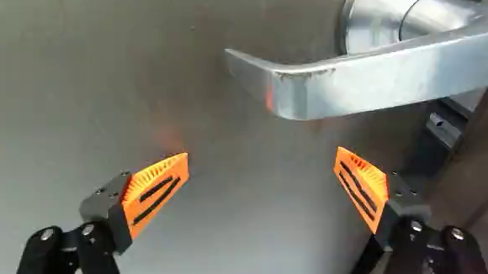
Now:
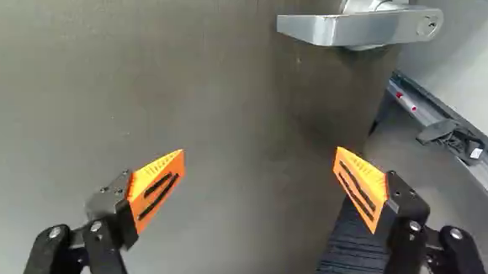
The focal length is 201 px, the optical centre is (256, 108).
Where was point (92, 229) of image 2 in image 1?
on the gripper
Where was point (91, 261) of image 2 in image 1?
on the gripper
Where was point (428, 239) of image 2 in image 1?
on the gripper
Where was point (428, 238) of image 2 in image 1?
on the gripper
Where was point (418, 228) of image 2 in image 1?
on the gripper
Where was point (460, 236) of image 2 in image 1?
on the gripper
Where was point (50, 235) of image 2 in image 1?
on the gripper
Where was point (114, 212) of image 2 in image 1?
on the gripper
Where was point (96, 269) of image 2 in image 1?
on the gripper
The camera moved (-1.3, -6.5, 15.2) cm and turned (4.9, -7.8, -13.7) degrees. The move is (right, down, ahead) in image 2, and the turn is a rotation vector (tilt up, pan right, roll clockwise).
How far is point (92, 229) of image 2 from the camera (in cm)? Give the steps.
Same point in image 1: it moves with the camera, so can't triangulate
Estimated depth ≈ 9.8 cm
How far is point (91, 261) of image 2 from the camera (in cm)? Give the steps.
Same point in image 1: it moves with the camera, so can't triangulate
Estimated depth ≈ 8.9 cm
